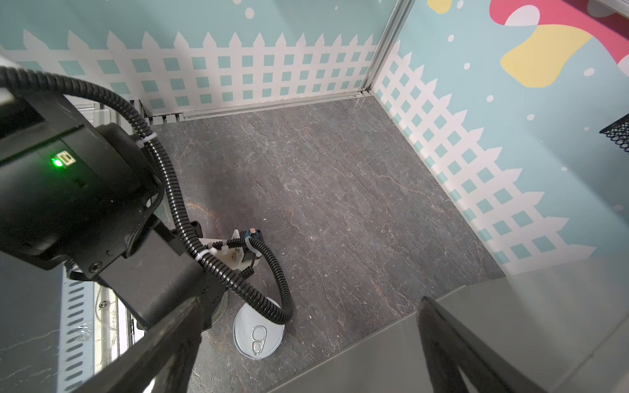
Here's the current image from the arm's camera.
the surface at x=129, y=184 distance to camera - 15.7 cm.
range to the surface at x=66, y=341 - 31.7 cm.
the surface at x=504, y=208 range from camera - 54.3 cm.
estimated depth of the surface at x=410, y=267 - 49.0 cm.
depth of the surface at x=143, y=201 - 16.9 cm.
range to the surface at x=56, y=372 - 30.0 cm.
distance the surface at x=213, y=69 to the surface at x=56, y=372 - 59.7 cm.
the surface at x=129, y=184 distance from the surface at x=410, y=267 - 51.4 cm.
